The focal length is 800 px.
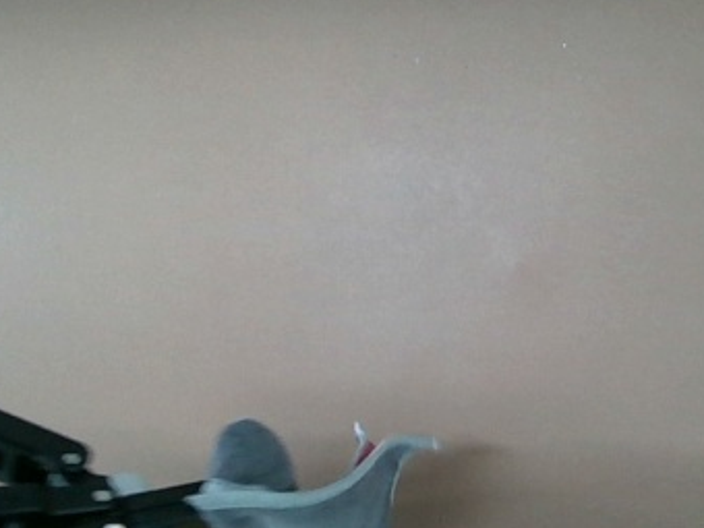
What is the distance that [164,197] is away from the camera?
1.968 ft

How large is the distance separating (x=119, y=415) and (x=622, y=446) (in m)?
0.361

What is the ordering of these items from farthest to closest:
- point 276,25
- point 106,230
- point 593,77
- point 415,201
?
point 106,230 → point 276,25 → point 415,201 → point 593,77

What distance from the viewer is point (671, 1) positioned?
0.489m

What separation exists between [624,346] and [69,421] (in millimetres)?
412

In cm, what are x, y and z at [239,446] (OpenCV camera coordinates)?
(-5.9, 9.6, 42.2)

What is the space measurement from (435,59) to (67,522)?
36.6 centimetres

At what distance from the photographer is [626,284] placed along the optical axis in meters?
0.488

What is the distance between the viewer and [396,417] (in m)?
0.532

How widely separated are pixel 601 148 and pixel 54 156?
0.412 m

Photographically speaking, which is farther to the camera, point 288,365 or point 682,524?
point 288,365

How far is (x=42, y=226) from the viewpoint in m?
0.635

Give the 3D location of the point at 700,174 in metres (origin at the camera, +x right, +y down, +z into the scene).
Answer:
(0.210, -0.054, 0.478)

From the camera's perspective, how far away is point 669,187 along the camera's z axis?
0.483 metres

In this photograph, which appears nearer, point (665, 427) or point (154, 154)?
point (665, 427)

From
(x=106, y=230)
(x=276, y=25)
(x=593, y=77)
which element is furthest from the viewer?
(x=106, y=230)

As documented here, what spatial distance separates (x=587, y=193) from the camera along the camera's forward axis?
0.500m

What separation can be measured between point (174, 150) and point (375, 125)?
0.156m

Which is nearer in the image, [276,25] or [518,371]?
[518,371]

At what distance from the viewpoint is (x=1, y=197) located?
0.650m

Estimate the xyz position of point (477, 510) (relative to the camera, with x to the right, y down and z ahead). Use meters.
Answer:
(0.081, 0.159, 0.511)

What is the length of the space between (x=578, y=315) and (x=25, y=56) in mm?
473

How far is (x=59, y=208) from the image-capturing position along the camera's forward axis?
63.1cm
